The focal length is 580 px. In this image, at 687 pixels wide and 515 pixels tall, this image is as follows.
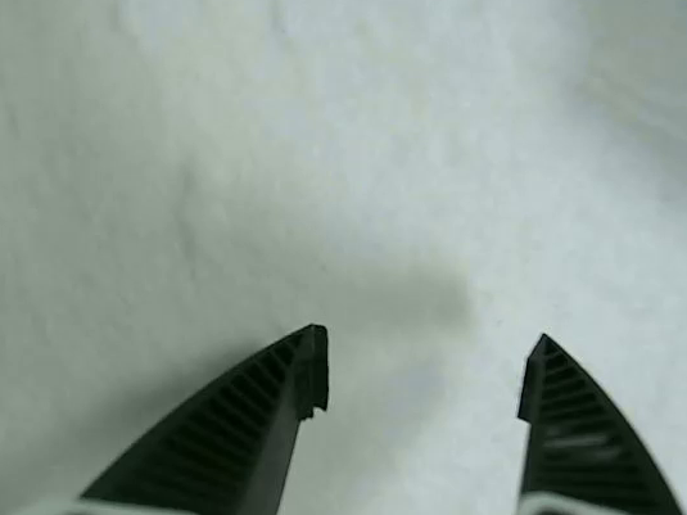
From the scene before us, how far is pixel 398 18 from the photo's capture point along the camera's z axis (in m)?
0.140

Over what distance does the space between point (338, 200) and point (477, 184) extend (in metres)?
0.034

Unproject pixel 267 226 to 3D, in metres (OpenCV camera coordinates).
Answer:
(-0.017, -0.007, 0.133)

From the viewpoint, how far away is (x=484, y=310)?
13.9 centimetres

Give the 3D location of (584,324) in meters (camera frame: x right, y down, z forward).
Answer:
(0.060, 0.017, 0.142)

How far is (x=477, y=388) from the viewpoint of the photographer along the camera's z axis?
0.138m

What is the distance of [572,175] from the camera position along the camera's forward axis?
0.144 meters

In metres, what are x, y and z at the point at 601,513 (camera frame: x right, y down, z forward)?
(0.035, 0.034, 0.077)

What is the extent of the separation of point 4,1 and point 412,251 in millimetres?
105

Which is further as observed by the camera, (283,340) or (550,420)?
(283,340)

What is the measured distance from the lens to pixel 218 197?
0.131 m

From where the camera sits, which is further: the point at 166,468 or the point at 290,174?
the point at 290,174

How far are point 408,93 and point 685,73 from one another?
0.245ft

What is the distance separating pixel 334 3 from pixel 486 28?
0.038 metres

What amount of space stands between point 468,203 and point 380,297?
0.031 meters

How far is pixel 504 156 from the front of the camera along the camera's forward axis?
0.465 ft

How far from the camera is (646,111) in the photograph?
14.8 cm

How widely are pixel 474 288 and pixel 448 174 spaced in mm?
28

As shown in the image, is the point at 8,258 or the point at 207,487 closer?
the point at 207,487

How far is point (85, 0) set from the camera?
0.426 ft

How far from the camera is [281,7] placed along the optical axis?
136 millimetres
